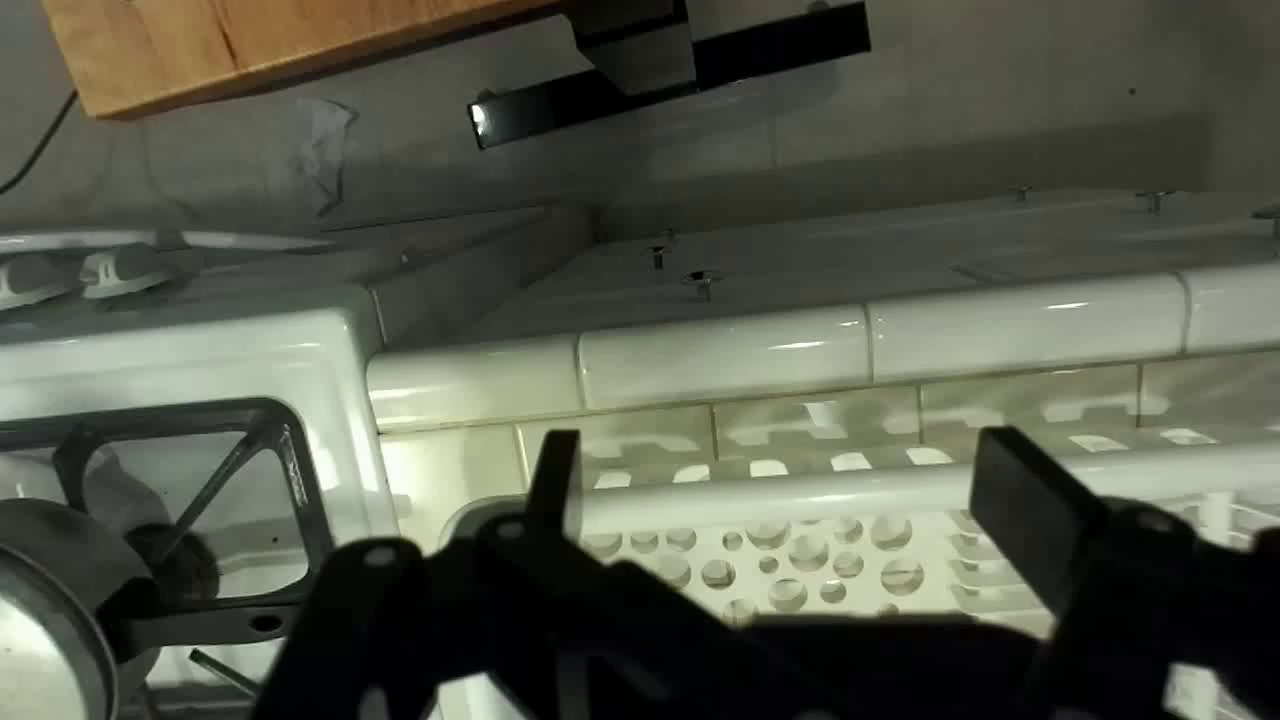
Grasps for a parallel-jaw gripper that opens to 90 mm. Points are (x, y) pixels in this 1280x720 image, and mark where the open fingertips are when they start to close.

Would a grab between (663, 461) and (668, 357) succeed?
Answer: No

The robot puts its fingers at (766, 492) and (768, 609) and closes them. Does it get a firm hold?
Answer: No

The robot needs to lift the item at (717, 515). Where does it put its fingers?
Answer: [[699, 543], [799, 417]]

